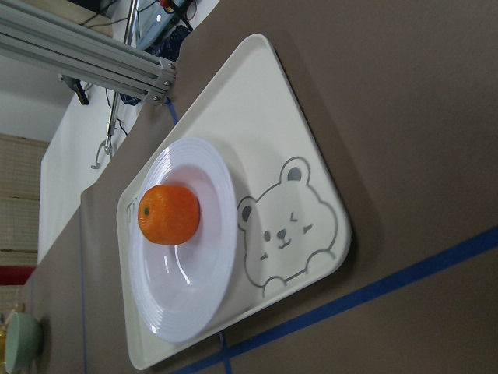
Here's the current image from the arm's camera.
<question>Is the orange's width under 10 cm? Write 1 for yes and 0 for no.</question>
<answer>1</answer>
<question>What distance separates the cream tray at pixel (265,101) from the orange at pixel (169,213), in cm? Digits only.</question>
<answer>15.9</answer>
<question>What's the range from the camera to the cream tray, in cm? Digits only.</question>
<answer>37.0</answer>
